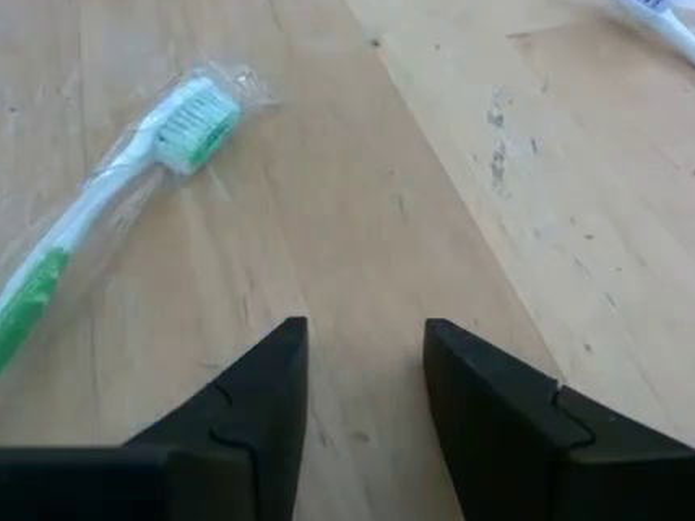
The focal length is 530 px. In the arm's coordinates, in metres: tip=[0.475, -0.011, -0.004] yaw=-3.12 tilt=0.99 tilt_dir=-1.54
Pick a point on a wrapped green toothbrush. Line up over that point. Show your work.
Wrapped green toothbrush: pixel (15, 315)
Going straight down, the gripper lands at: (363, 348)
Offset right in the image ≈ -0.076 m
Offset up in the image ≈ 0.006 m
Image right, in the arm's axes = (cos(yaw), sin(yaw)) = (cos(-3.12), sin(-3.12)) = (-1.000, -0.022)
Image up, in the arm's axes = (-sin(yaw), cos(yaw)) = (0.022, -1.000)
Move = offset right * image right + offset up * image up = -0.076 * (-1.000, -0.022) + 0.006 * (0.022, -1.000) = (0.076, -0.004) m
New position = tip + move = (0.475, -0.011) + (0.076, -0.004) = (0.551, -0.015) m
Length of the move = sqrt(0.076^2 + (-0.004)^2) = 0.076 m
Lined up before the move (within 0.02 m)? 0.076 >= 0.02, so no
